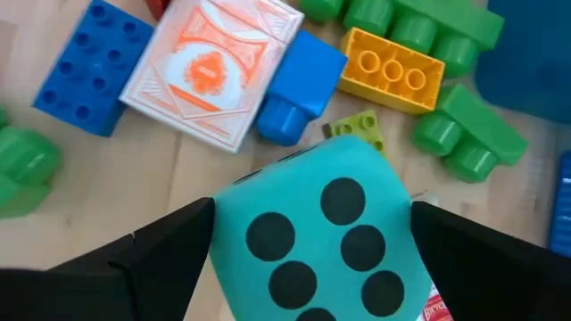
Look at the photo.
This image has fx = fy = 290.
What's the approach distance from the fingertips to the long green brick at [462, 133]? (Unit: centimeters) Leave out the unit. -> 8.0
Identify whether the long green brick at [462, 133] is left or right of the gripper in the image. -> right
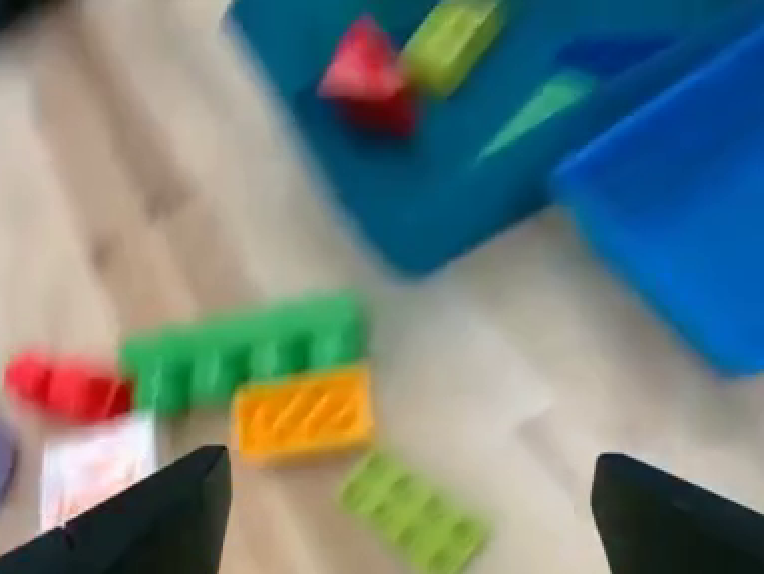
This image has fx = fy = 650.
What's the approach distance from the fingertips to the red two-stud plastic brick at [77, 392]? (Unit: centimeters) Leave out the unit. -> 20.7
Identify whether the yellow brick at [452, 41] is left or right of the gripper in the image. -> right
